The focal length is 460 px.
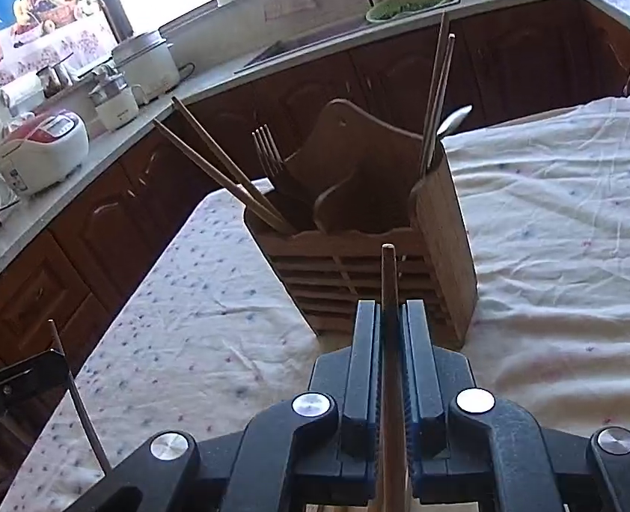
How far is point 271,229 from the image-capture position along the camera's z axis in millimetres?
355

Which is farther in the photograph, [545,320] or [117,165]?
[117,165]

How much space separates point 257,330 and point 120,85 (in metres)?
1.52

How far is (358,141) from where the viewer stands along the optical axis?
33.0 cm

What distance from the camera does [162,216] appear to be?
1523mm

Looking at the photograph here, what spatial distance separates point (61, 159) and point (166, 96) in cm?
71.0

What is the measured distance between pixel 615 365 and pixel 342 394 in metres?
0.26

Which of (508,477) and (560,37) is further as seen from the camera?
(560,37)

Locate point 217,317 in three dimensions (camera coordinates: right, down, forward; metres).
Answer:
(-0.108, 0.069, 0.498)

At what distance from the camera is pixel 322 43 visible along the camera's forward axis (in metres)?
1.34

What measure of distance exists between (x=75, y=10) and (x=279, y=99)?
55.78 inches

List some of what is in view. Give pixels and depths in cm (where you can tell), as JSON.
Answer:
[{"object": "sink", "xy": [360, 22]}, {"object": "wooden chopstick", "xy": [388, 280], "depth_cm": 13.6}]

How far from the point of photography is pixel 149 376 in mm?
461

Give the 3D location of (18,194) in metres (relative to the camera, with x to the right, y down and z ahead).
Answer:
(-1.013, -0.164, 1.317)

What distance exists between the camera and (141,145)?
4.777 ft

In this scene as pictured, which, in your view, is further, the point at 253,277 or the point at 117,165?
the point at 117,165

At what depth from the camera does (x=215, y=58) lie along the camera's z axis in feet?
6.57

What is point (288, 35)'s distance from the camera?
1.82 metres
